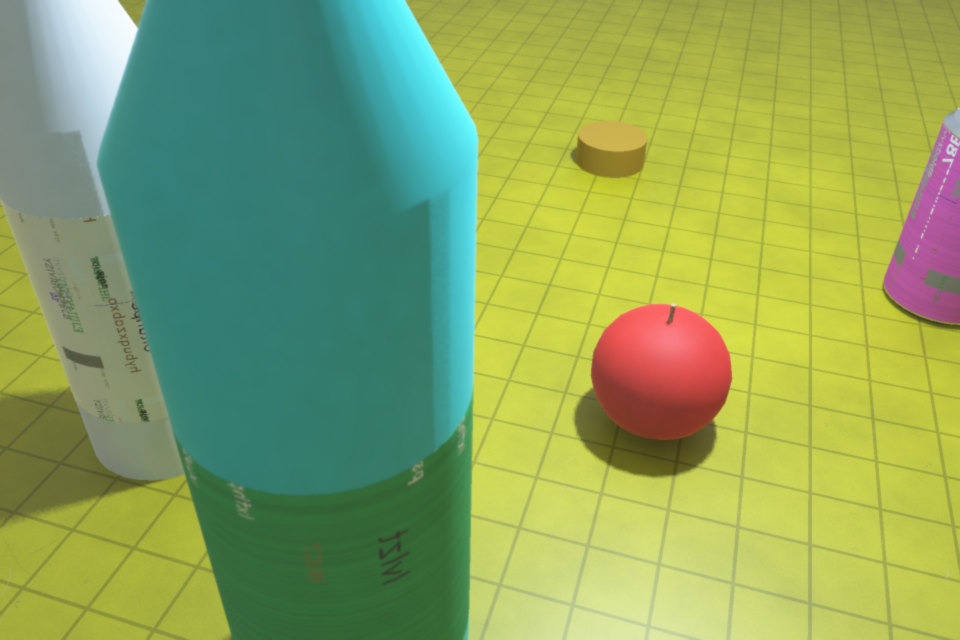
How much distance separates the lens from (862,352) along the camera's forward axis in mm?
508

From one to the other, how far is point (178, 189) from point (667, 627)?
0.284 metres

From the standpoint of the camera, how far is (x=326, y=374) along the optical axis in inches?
7.53

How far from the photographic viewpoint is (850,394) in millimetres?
478

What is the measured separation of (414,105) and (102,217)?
0.202 meters

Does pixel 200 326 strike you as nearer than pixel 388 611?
Yes

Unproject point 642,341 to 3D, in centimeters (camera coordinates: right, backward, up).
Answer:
(7.9, -41.4, -1.1)

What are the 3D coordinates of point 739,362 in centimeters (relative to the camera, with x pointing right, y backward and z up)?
(15.3, -49.8, -2.5)

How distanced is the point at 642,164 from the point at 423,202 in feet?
1.758

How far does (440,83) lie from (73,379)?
278mm

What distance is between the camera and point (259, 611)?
253 mm

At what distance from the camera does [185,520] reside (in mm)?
400

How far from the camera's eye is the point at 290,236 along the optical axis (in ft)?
0.551

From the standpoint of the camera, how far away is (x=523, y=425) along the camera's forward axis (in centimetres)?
45.4

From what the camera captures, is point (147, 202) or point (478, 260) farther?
point (478, 260)

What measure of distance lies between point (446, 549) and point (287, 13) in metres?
0.164

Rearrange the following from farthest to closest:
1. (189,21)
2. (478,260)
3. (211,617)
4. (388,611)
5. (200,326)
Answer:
(478,260), (211,617), (388,611), (200,326), (189,21)

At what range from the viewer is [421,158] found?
0.586 ft

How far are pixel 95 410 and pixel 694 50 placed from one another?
2.405 ft

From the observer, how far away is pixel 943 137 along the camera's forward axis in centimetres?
48.7

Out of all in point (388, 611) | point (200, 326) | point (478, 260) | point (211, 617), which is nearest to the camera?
point (200, 326)

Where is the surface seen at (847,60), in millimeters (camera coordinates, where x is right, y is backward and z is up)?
(387, -890, 273)
